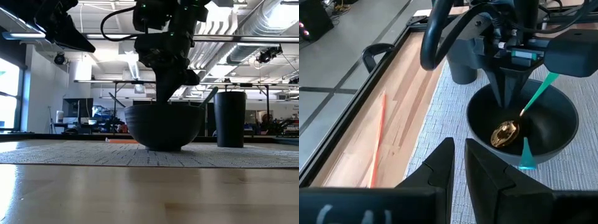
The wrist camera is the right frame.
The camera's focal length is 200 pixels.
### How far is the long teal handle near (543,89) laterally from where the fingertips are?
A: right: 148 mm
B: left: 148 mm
A

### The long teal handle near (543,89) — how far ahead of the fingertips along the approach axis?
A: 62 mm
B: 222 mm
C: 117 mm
B

